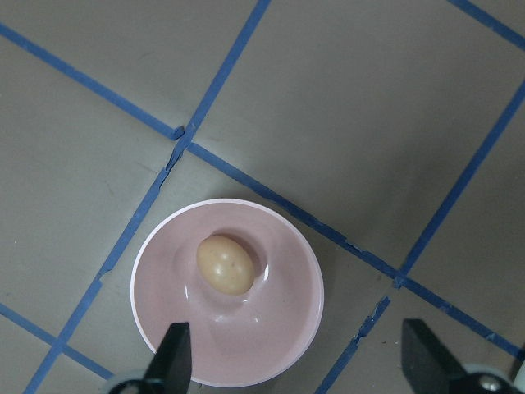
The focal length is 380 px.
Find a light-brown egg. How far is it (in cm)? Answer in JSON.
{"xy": [225, 264], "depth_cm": 32.5}
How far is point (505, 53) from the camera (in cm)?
33.5
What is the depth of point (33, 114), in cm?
34.9
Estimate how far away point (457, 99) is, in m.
0.340
